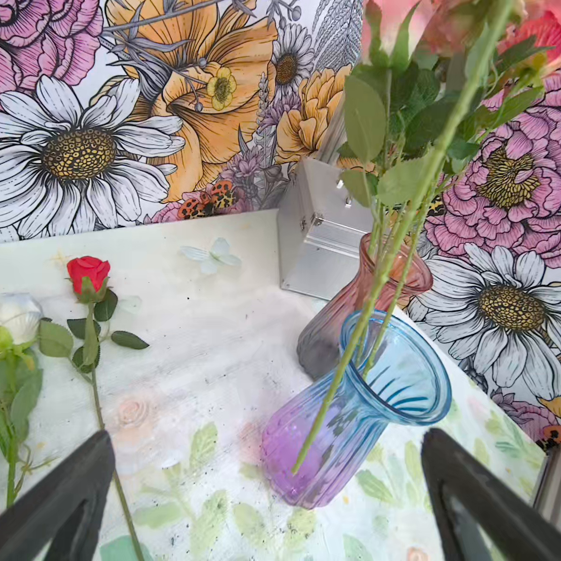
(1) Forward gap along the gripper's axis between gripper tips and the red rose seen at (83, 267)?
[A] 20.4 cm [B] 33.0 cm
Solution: B
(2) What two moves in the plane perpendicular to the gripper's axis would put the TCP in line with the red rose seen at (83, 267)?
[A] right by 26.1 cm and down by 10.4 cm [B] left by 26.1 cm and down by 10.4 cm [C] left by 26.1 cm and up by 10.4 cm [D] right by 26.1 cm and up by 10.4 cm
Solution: B
